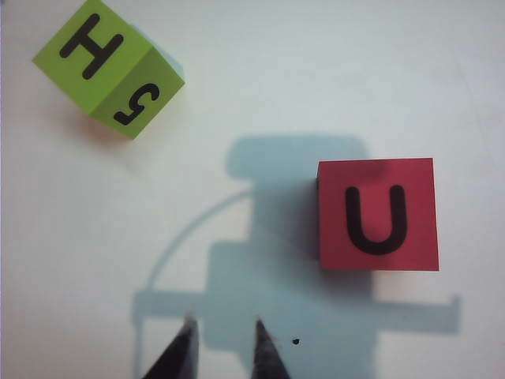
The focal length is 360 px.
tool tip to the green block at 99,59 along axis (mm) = 137
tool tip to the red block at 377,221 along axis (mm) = 71
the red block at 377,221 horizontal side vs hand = right
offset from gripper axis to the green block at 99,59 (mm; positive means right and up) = [-79, 39]
